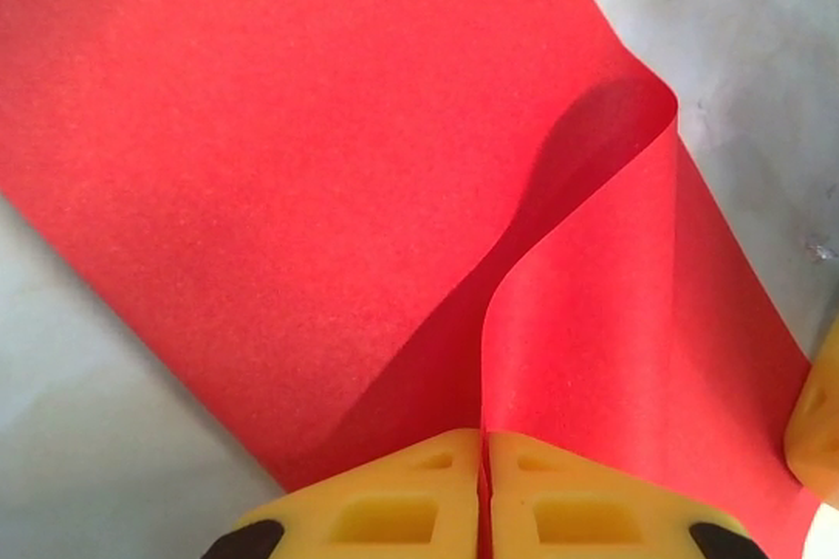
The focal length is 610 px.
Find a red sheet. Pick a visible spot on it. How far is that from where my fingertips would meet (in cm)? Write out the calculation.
Where the fingertips would meet: at (487, 460), depth: about 9.4 cm
Red sheet: at (328, 120), depth: about 9.0 cm
Ahead = object depth - fingertip depth = 9.0 - 9.4 = -0.4 cm
Right of the fingertips: about -2.3 cm
Down from the fingertips: about -5.2 cm
Total distance = sqrt(ahead^2 + right^2 + down^2) = sqrt((-0.4)^2 + (-2.3)^2 + (-5.2)^2) = 5.7 cm
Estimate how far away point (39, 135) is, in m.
0.073
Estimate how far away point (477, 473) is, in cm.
7.6
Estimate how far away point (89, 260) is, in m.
0.074
